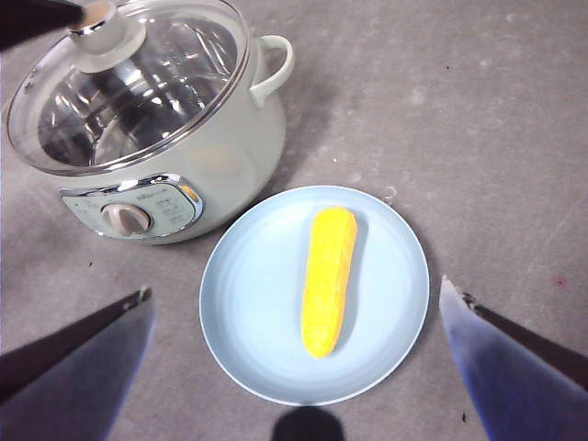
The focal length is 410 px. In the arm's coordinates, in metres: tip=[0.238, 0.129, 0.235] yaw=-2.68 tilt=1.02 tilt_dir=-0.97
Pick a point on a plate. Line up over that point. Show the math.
Plate: at (249, 294)
Spot straight below the gripper: (359, 426)
Gap right in the image ≈ -0.091 m
Gap up in the image ≈ 0.110 m
Image right, in the arm's axes = (cos(yaw), sin(yaw)) = (cos(-2.68), sin(-2.68)) = (-0.895, -0.445)
Image up, in the arm's axes = (-sin(yaw), cos(yaw)) = (0.445, -0.895)
Move = gap right × image right + gap up × image up = -0.091 × (-0.895, -0.445) + 0.110 × (0.445, -0.895) = (0.130, -0.058) m
Target = tip + move = (0.238, 0.129) + (0.130, -0.058) = (0.368, 0.071) m
Distance to move = √(0.130² + (-0.058)²) = 0.142 m
Lined up before the move (within 0.02 m)? 0.142 ≥ 0.02, so no
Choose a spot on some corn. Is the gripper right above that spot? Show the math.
Corn: at (328, 280)
Spot straight below the gripper: (359, 426)
Gap right in the image ≈ -0.014 m
Gap up in the image ≈ 0.102 m
Image right, in the arm's axes = (cos(yaw), sin(yaw)) = (cos(-2.68), sin(-2.68)) = (-0.895, -0.445)
Image up, in the arm's axes = (-sin(yaw), cos(yaw)) = (0.445, -0.895)
Move = gap right × image right + gap up × image up = -0.014 × (-0.895, -0.445) + 0.102 × (0.445, -0.895) = (0.058, -0.085) m
Target = tip + move = (0.238, 0.129) + (0.058, -0.085) = (0.296, 0.044) m
Distance to move = √(0.058² + (-0.085)²) = 0.103 m
Lined up (within 0.02 m)? 0.103 ≥ 0.02, so no
